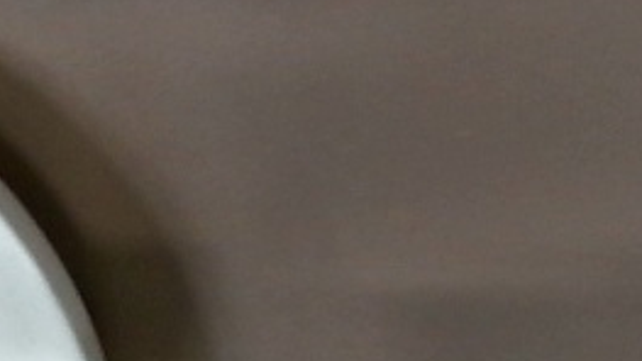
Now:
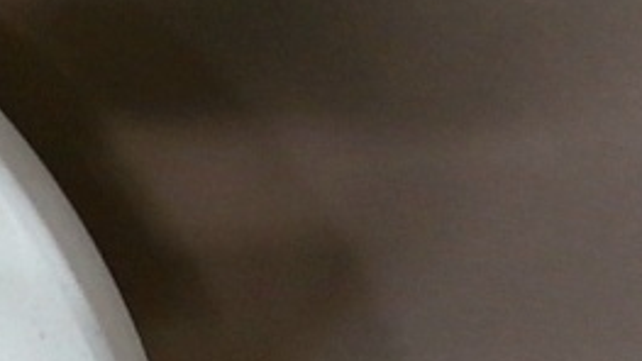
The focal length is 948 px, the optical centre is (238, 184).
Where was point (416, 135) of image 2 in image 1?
[143, 90]
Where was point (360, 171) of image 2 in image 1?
[110, 114]
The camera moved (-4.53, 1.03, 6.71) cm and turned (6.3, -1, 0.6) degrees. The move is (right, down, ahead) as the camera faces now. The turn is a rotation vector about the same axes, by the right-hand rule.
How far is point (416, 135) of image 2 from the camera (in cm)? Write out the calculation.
In image 1: (143, 90)
Lens distortion: small
Corrected for the turn = (143, 90) rotated by (-6.3, 1, -0.6) degrees = (160, 196)
Disparity in x = 160 - 416 = -256 px
Pixels from centre = 160 - 238 = -78 px
Depth = (focal length * move right - pixels from centre * move ahead) / disparity = (948 * (-4.53) - (-78) * 6.71) / (-256) = (-4294.44 - (-523.38)) / (-256) = -3771.06 / (-256) = 14.7 cm
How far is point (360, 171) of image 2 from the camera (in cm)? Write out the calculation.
In image 1: (110, 114)
Lens distortion: small
Corrected for the turn = (110, 114) rotated by (-6.3, 1, -0.6) degrees = (127, 220)
Disparity in x = 127 - 360 = -233 px
Pixels from centre = 127 - 238 = -111 px
Depth = (focal length * move right - pixels from centre * move ahead) / disparity = (948 * (-4.53) - (-111) * 6.71) / (-233) = (-4294.44 - (-744.81)) / (-233) = -3549.63 / (-233) = 15.2 cm
